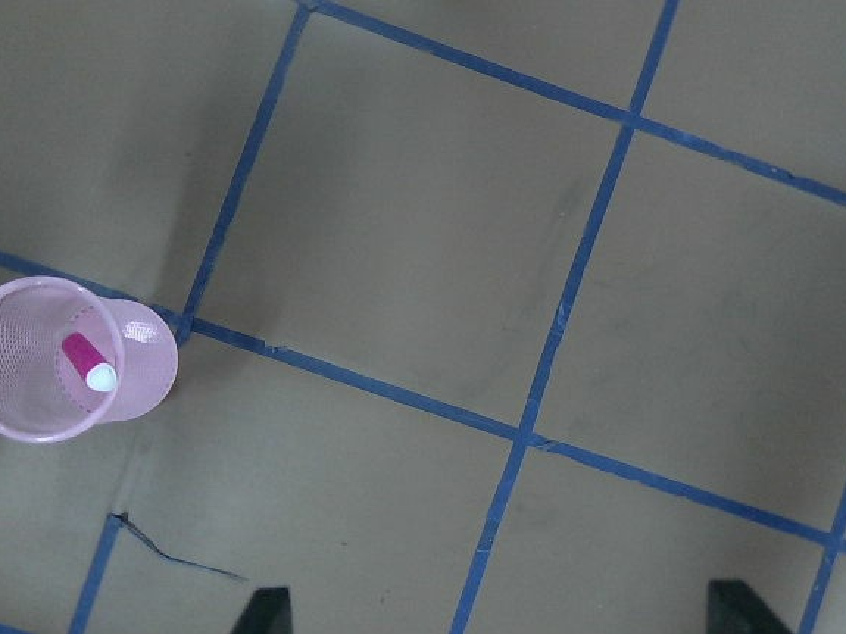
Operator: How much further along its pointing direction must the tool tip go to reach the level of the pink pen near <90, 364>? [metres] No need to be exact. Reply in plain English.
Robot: The remaining forward travel before the fingers are even with the pink pen near <90, 364> is 0.22 m.
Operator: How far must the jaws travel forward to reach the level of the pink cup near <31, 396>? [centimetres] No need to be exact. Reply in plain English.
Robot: Measured along the approach axis, the fingertips are short of the pink cup near <31, 396> by 26 cm.
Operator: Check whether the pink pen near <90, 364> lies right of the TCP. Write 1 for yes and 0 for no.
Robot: 0
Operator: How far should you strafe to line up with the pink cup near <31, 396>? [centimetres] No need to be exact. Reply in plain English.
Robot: The left-right offset of the pink cup near <31, 396> with respect to the end effector is 27 cm left.
